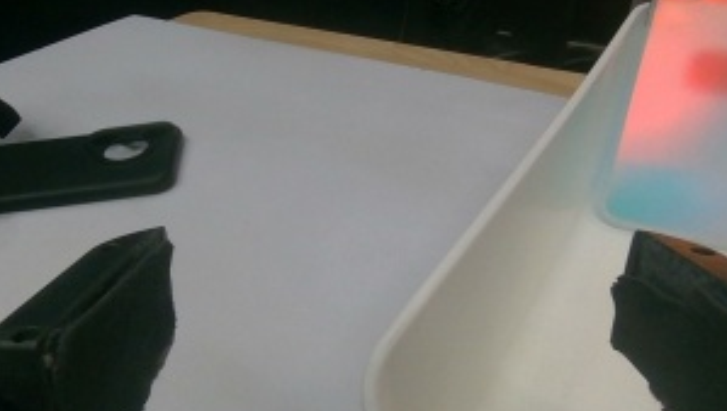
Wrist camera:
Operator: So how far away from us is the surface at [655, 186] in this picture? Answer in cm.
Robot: ~26.3 centimeters
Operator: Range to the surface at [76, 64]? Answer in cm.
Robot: ~51.3 centimeters
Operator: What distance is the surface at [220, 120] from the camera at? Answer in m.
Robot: ~0.398 meters
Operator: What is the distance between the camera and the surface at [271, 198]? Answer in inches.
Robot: ~12.3 inches
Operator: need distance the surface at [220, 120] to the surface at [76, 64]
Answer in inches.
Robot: ~8.7 inches
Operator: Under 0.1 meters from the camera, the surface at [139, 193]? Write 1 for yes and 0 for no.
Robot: 0
